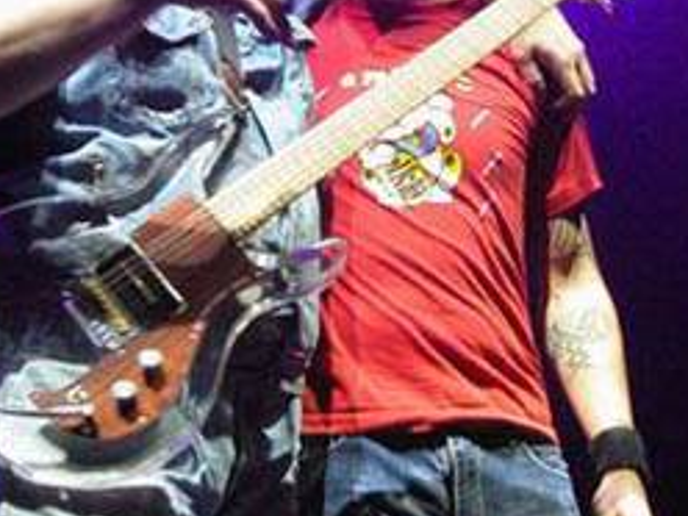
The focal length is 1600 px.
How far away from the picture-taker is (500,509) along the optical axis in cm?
216

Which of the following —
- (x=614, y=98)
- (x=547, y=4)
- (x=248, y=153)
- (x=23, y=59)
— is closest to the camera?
(x=23, y=59)

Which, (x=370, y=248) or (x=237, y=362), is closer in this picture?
(x=237, y=362)

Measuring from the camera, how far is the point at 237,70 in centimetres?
206

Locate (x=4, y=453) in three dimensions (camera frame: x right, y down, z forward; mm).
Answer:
(-354, 204, 1720)

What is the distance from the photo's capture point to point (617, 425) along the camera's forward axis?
7.93 ft

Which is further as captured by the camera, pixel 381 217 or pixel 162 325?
pixel 381 217

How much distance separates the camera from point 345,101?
2383 mm

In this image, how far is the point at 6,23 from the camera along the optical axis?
1.68m

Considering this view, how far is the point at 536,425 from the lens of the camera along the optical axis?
224cm

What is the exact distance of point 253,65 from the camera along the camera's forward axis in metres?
2.13

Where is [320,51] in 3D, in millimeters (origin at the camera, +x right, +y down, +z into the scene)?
(-36, -322, 2488)

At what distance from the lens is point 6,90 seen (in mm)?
1713

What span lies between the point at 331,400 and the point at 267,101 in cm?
41

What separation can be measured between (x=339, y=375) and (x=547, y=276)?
511mm

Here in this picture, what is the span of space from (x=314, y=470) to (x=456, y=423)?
20 cm

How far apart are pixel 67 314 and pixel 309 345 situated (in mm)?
320

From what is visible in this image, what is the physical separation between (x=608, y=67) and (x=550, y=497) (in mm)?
2892

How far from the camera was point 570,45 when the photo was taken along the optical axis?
2.48 meters

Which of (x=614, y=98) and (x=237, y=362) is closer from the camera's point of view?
(x=237, y=362)

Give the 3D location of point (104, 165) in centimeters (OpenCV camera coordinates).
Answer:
(-27, -11, 185)

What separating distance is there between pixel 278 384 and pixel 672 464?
3.16m

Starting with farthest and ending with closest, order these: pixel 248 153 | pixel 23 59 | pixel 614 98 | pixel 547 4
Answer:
1. pixel 614 98
2. pixel 547 4
3. pixel 248 153
4. pixel 23 59
